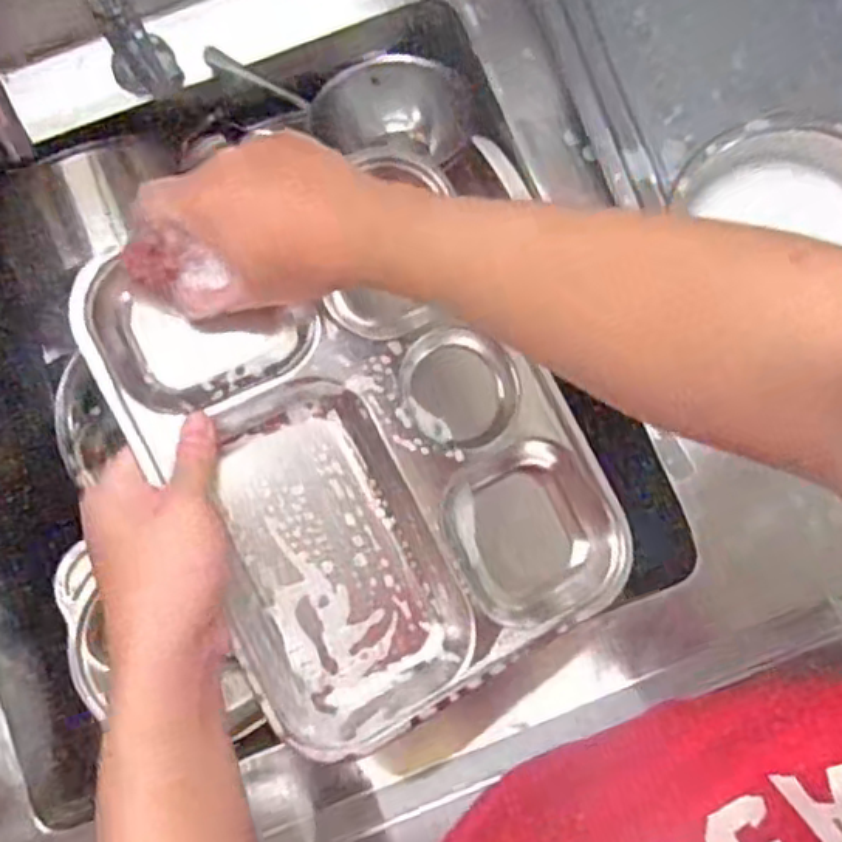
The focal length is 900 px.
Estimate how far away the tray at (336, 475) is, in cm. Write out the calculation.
Edge pixels: (104, 254), (457, 696)
Physical span ~ 32.1 cm
Span in the image = sqrt((457 - 104)**2 + (696 - 254)**2) = 566 px
Distance from the camera = focal length * physical span / span in the image = 900 * 32.1 / 566 = 51.0 cm
